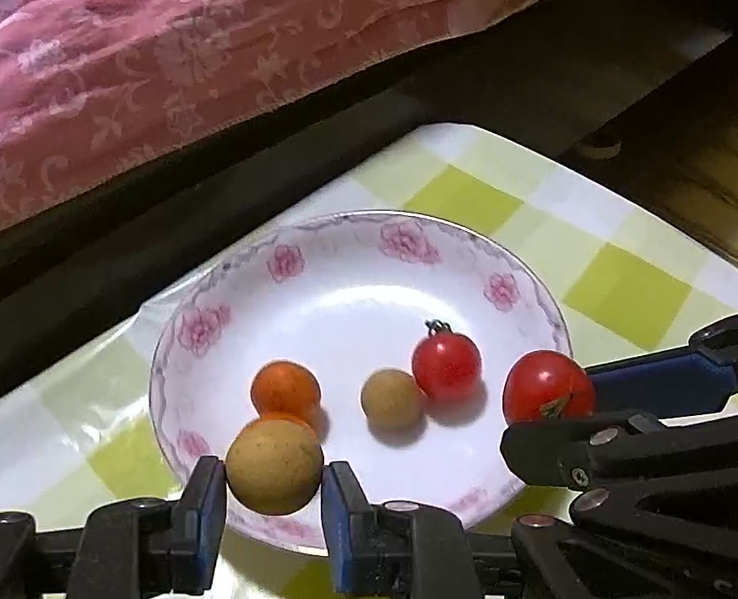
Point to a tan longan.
<274, 466>
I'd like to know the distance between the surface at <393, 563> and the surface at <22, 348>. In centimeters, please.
26.8 cm
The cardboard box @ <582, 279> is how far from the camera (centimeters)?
not in the image
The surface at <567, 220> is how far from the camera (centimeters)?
35.2 cm
